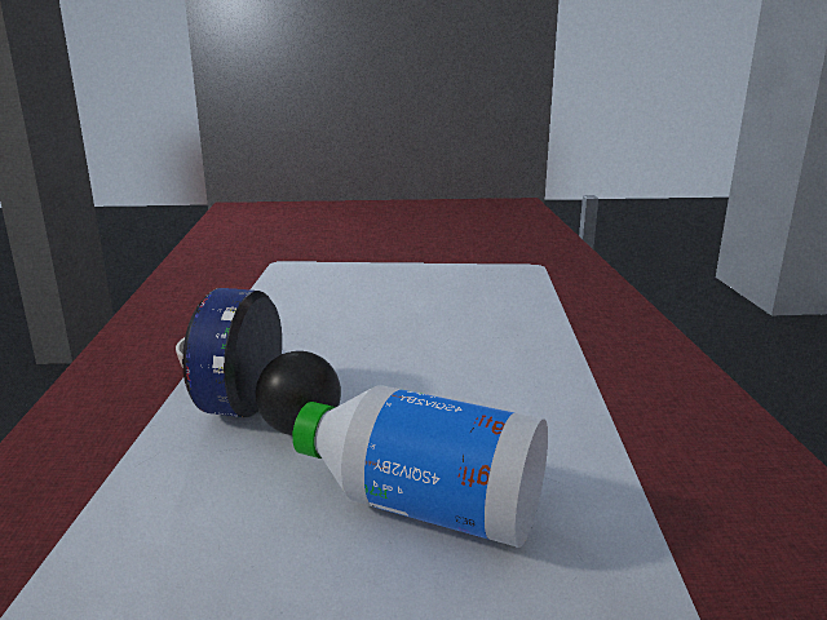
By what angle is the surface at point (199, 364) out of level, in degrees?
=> 77
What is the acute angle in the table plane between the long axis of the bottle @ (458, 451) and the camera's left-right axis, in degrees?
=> 23
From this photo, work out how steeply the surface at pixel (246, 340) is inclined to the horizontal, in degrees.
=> 90
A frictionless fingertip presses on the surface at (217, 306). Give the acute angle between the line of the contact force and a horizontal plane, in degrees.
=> 68
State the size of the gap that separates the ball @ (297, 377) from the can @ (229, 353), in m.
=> 0.007
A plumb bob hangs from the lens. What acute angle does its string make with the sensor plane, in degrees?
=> 22
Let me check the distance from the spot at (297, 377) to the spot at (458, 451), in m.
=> 0.131
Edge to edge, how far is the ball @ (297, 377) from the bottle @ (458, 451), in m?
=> 0.014
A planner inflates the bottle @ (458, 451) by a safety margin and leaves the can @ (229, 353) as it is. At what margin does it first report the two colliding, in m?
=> 0.061
